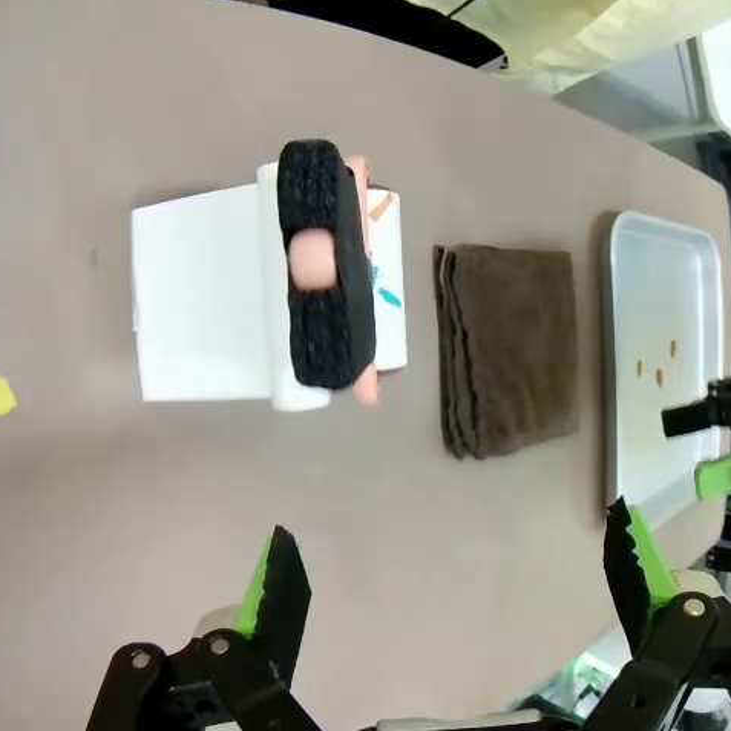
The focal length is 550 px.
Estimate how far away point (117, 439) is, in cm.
26.2
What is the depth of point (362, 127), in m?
0.350
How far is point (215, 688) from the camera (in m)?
0.085
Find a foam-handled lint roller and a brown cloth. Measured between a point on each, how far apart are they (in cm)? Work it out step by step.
Foam-handled lint roller: pixel (322, 187), depth ~ 16.6 cm
Brown cloth: pixel (506, 302), depth ~ 44.0 cm
Difference in the image plane ~ 9.3 cm
Depth difference = 44.0 - 16.6 = 27.4 cm
Total distance = sqrt(difference in the image plane**2 + depth difference**2) = sqrt(9.3**2 + 27.4**2) = 28.9 cm
